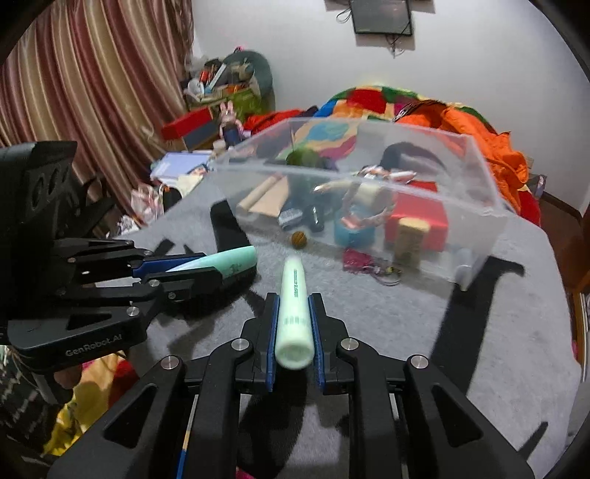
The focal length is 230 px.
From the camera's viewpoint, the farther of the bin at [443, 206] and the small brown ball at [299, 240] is the small brown ball.
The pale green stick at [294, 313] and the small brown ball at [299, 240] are 11.0 cm apart.
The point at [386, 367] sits 6.8 cm from the camera.
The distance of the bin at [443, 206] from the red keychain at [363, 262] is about 8.0 cm.
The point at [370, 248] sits 17.9 cm from the camera.
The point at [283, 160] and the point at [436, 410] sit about 32.5 cm from each other.
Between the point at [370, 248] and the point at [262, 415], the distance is 14.6 cm.
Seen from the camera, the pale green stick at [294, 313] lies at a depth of 9.7 cm.
